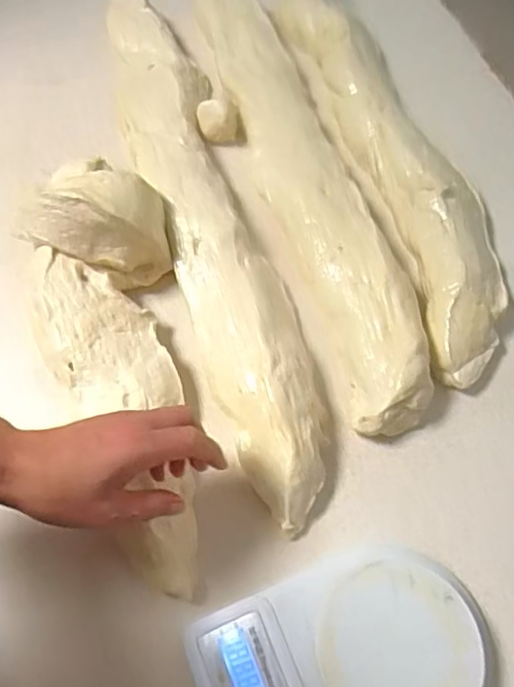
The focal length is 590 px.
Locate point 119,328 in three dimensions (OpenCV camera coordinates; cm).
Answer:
(-12.3, -1.3, 52.1)

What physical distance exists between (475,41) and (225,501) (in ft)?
2.261

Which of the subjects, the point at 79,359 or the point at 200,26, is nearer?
the point at 79,359

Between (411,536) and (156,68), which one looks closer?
(411,536)

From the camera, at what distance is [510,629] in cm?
45.1

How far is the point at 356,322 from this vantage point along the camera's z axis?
1.754 ft

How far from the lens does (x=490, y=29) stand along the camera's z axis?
76.3 centimetres

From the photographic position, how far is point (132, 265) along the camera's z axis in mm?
556

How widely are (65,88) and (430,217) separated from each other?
479 mm

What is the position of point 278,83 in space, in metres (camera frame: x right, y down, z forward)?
(0.025, -0.308, 0.688)

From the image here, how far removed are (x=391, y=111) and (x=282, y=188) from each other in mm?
163

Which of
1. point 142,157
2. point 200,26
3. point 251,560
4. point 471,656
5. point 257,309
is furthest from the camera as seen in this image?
point 200,26

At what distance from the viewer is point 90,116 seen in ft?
2.267

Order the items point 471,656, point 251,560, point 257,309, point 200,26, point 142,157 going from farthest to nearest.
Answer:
1. point 200,26
2. point 142,157
3. point 257,309
4. point 251,560
5. point 471,656

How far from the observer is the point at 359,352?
1.706 feet

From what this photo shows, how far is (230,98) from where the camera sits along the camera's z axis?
0.675 meters

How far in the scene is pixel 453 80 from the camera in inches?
30.59

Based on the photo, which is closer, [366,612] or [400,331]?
[366,612]

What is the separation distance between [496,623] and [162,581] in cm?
25.8

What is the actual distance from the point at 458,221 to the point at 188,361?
29.4 centimetres

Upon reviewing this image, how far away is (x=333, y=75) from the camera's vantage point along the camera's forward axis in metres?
0.682

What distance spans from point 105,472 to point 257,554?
0.179 metres

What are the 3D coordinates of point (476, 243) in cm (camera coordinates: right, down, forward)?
(21.3, -9.7, 56.6)
